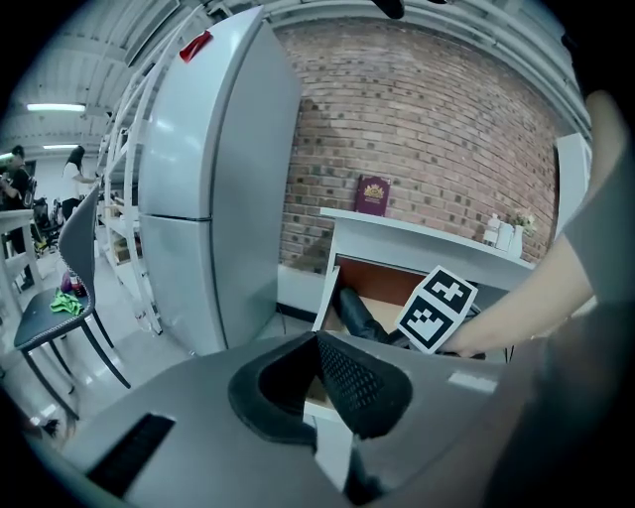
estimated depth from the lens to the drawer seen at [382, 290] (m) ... 0.37
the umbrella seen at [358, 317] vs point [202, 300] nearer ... umbrella seen at [358, 317]
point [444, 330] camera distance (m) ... 0.13
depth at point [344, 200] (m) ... 0.81
